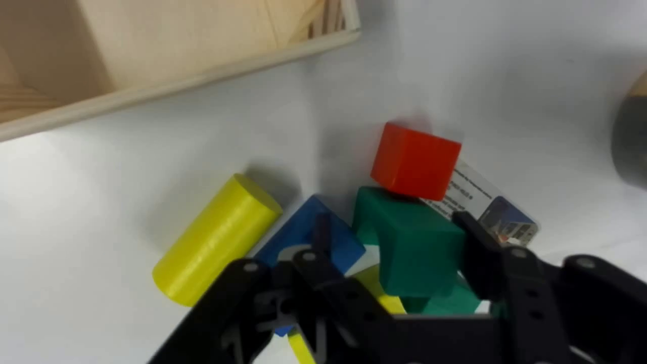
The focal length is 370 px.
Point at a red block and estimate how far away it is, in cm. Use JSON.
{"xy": [416, 157], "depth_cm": 16.8}
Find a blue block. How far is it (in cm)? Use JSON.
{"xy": [293, 235], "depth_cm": 17.2}
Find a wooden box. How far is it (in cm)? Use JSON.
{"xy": [99, 54], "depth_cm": 15.4}
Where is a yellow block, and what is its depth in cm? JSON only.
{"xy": [241, 213], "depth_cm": 15.9}
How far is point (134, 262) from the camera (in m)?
0.184
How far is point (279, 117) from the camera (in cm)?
17.9
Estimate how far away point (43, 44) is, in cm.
14.9
